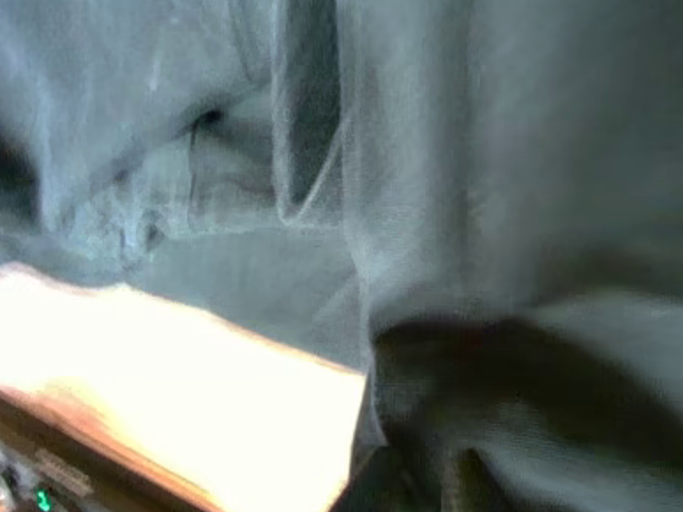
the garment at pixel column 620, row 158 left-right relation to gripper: Right.
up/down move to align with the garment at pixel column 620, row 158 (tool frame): 2 inches up.
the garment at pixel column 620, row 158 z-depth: 4 inches.
